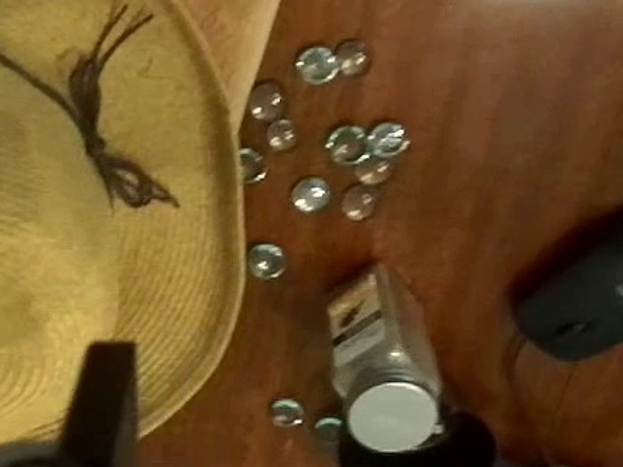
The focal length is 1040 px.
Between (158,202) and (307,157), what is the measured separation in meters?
0.080

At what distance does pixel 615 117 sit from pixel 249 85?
7.31 inches

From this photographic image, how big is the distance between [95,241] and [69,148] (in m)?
0.046

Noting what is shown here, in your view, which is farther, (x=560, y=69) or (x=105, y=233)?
(x=560, y=69)

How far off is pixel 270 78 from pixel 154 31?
0.216 feet

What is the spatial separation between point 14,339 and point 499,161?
0.867 ft

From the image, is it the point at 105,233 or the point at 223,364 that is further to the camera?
the point at 223,364

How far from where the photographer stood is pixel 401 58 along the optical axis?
518 millimetres

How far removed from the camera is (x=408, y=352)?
483 millimetres

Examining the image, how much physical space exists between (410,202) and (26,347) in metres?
0.222

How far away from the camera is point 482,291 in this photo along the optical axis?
584mm

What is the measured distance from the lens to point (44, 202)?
421mm

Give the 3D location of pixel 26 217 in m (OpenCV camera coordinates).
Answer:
(-0.116, -0.006, 0.412)

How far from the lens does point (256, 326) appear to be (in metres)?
0.583

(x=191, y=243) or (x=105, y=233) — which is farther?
(x=191, y=243)

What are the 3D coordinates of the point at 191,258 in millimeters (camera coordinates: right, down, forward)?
(-63, 13, 534)

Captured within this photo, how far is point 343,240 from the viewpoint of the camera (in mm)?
565

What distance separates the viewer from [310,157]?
1.773 feet

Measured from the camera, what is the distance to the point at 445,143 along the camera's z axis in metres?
0.541

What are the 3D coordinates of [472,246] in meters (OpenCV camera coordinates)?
(0.086, 0.007, 0.570)

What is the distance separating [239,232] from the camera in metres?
0.514
